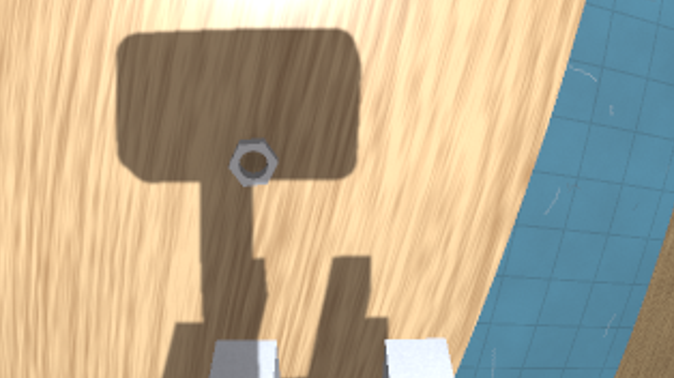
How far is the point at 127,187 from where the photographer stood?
9.00 inches

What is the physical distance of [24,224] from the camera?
22.7 cm

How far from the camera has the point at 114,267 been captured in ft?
0.78

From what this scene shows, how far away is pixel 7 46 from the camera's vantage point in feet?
0.67

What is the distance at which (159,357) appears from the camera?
9.98 inches

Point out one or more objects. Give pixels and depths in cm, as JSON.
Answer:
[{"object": "nut", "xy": [260, 175], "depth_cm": 22.7}]

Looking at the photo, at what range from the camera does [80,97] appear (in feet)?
0.71
